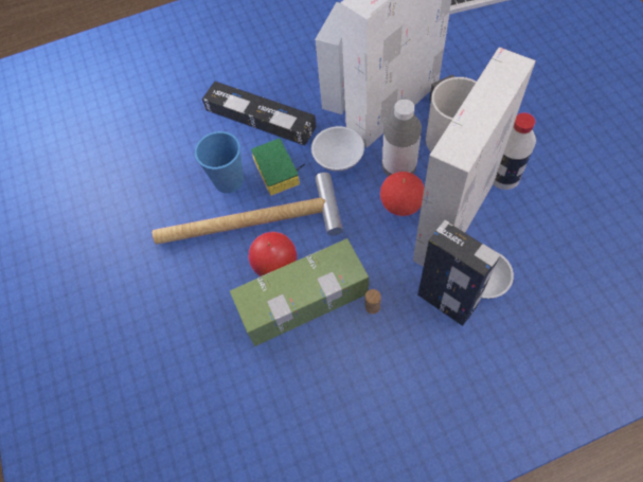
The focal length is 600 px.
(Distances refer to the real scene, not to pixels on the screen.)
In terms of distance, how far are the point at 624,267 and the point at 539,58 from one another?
447 mm

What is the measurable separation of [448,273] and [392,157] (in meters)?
0.26

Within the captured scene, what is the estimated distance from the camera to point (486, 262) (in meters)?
0.75

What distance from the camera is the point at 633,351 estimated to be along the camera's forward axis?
87.2cm

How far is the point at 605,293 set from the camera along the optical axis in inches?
36.03

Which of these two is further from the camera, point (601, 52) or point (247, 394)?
point (601, 52)

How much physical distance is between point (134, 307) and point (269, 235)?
0.25m

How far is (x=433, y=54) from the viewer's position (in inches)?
40.70

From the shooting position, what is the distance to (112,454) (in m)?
0.85

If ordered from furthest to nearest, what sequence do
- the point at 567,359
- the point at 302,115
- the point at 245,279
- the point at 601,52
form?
the point at 601,52 > the point at 302,115 > the point at 245,279 > the point at 567,359

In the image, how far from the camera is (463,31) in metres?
1.19

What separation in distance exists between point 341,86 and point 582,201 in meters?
0.45

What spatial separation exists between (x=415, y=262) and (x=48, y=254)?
2.026ft

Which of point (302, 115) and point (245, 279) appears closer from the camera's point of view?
point (245, 279)

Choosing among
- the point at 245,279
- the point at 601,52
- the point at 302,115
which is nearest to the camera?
the point at 245,279

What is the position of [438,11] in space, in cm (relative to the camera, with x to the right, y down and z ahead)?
(18.5, -36.5, 94.7)

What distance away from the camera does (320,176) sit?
101.9cm

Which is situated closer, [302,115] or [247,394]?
[247,394]

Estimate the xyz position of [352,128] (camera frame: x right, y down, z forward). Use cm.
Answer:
(5.5, -20.0, 106.1)

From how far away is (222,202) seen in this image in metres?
1.04

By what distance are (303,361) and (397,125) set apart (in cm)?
39.1

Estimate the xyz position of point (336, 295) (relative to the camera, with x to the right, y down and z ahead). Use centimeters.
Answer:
(2.2, 8.0, 88.4)

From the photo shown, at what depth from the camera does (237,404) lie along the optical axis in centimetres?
87.5
